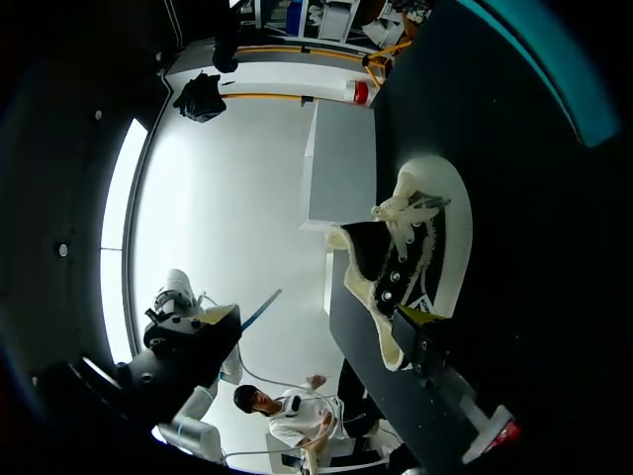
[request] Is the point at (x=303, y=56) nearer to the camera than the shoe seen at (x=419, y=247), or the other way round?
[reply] The shoe seen at (x=419, y=247)
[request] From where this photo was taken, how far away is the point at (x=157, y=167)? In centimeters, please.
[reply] Around 145.7 centimeters
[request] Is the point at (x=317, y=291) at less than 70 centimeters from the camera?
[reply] Nope
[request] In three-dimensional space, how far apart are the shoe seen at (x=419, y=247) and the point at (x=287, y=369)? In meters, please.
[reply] Around 1.805 meters
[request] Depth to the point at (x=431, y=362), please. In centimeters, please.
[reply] Around 6.3 centimeters
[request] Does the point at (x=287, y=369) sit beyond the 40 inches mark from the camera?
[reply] Yep
